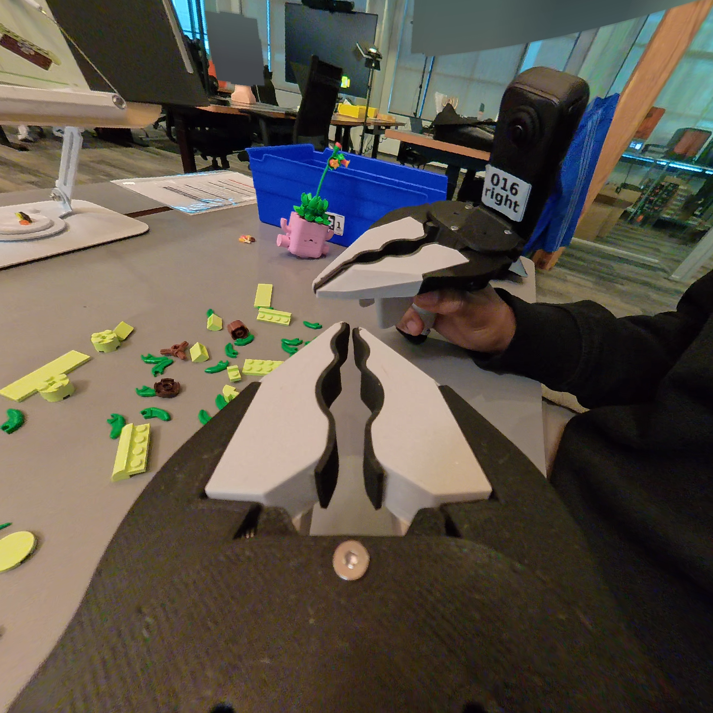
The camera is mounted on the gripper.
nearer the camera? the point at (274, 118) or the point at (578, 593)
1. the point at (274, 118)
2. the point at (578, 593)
2.
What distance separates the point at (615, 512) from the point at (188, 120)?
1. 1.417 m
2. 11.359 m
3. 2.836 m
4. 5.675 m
3.
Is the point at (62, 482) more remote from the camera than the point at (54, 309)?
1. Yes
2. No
2.
